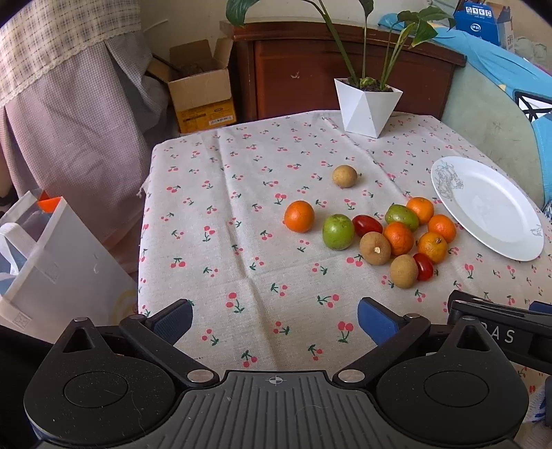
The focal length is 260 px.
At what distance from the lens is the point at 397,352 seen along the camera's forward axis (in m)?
0.069

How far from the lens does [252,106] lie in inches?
15.76

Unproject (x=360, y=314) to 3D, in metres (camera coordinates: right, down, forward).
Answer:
(0.047, 0.043, 0.136)

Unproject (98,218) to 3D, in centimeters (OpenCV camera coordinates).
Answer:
(-37.1, -4.2, 44.2)

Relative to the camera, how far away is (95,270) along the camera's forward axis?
331 mm

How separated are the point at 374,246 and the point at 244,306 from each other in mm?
118

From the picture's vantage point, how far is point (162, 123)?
47.4 centimetres

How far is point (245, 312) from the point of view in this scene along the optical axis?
7.59 inches

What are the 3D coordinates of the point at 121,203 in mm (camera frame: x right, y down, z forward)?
(-322, -73, 463)

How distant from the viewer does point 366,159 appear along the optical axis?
1.084ft

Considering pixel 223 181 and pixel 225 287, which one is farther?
pixel 223 181

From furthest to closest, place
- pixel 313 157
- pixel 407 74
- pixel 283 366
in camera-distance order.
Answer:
pixel 407 74 > pixel 313 157 > pixel 283 366

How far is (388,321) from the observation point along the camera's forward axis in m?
0.105

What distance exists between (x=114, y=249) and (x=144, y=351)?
0.570m

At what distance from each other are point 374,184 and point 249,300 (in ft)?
0.674

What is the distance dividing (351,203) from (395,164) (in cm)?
12.3

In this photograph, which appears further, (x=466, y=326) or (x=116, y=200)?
(x=116, y=200)

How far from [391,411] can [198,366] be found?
53 millimetres

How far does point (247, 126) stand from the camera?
1.306 feet

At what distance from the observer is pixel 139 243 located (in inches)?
21.81

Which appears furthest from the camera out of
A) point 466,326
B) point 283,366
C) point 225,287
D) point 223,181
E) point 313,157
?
point 313,157

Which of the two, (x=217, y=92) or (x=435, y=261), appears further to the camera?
(x=217, y=92)

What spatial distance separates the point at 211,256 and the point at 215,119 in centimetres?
41.7
